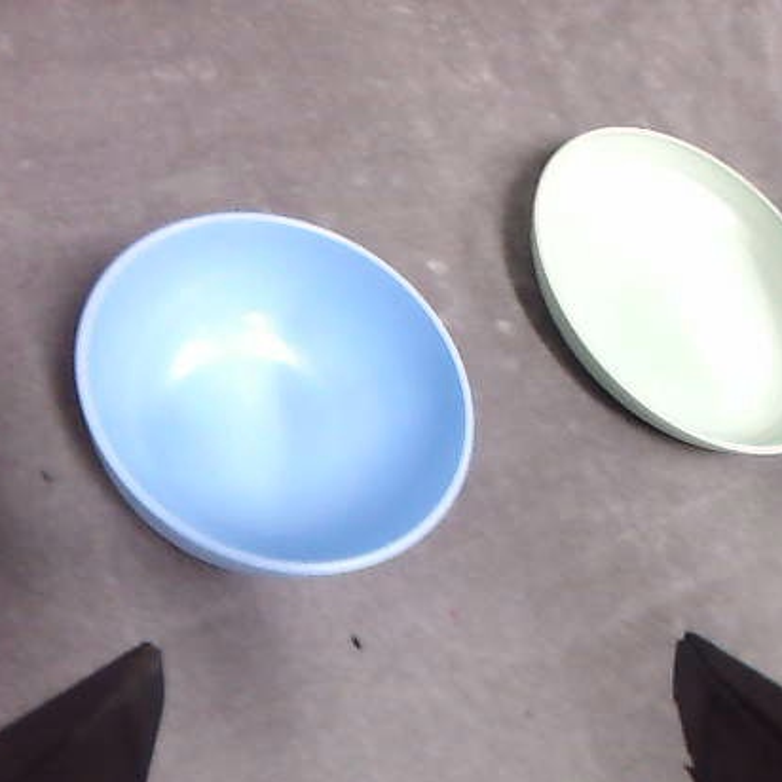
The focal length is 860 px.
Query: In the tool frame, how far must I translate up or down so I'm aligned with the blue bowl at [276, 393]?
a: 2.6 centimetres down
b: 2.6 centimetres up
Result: a
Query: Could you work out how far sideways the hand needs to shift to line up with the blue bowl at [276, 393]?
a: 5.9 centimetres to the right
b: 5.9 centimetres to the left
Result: b
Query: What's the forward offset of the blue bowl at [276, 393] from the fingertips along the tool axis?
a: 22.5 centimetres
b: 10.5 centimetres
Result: a
